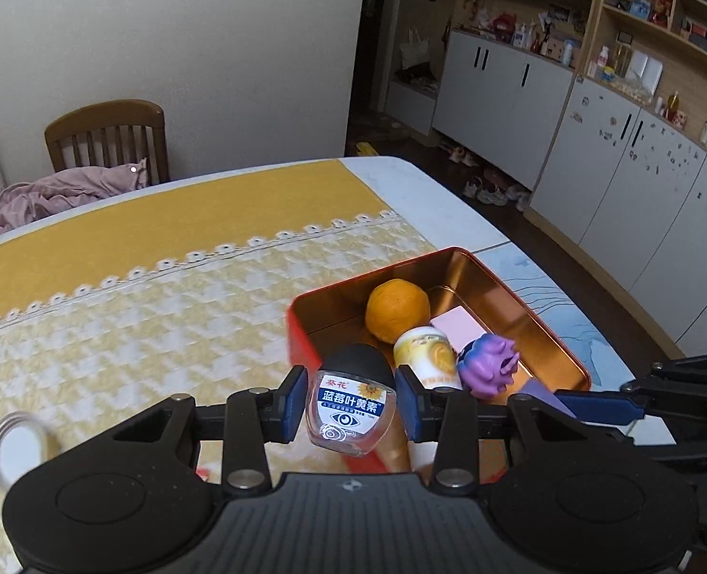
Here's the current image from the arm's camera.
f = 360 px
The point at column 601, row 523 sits 3.8 centimetres from the camera.
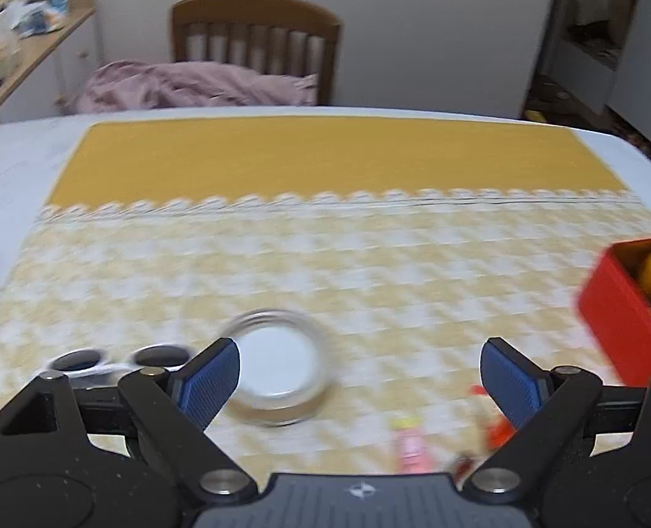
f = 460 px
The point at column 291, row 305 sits 34.7 centimetres from the camera.
